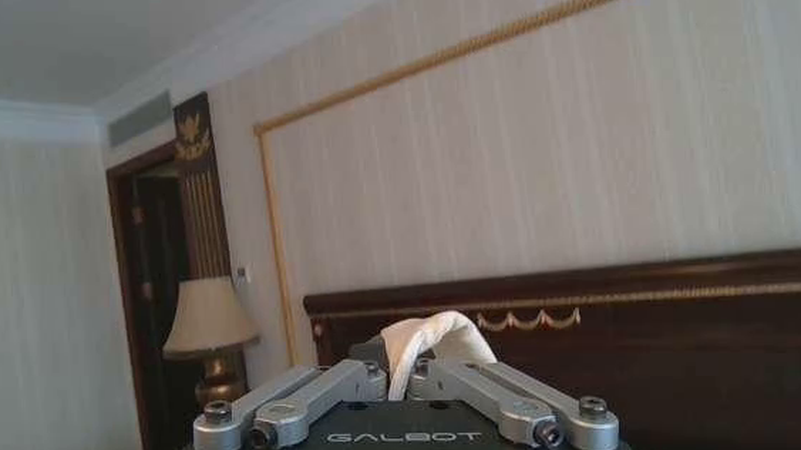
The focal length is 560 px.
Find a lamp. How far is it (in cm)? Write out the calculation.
Position in the image: (211, 318)
Edges: (171, 331), (239, 347)
Size in pixels = sqrt((239 - 171)^2 + (347 - 331)^2) = 70 px
Actual size: about 31.9 cm
Distance from the camera = focal length * actual size / size in pixels = 560 * 31.9 / 70 = 255.2 cm
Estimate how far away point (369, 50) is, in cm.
219.1
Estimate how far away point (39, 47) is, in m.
2.60
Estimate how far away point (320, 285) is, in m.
2.43
